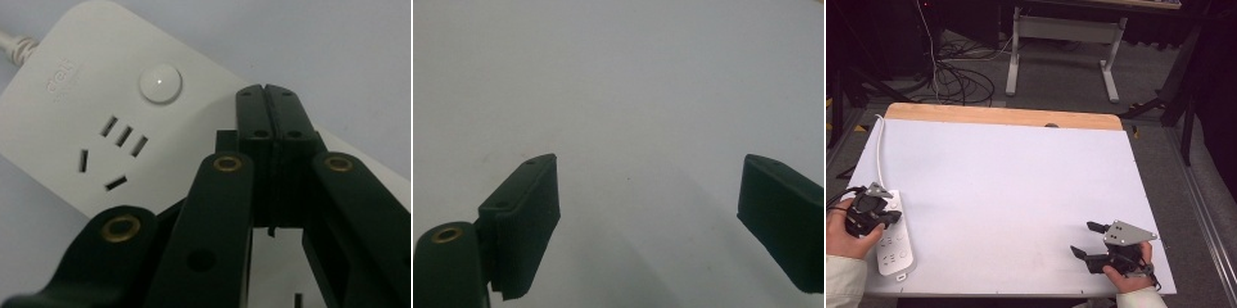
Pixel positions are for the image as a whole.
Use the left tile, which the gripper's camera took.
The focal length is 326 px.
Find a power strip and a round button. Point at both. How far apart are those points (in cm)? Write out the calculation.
Power strip: pixel (72, 121), depth: about 11.2 cm
Round button: pixel (159, 84), depth: about 11.3 cm
Offset across the image: about 3.3 cm
Depth offset = 11.3 - 11.2 = 0.1 cm
Straight-line distance = sqrt(offset across the image^2 + depth offset^2) = sqrt(3.3^2 + 0.1^2) = 3.3 cm
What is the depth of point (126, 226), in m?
0.061
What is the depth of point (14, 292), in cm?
13.2
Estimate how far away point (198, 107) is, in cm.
11.4
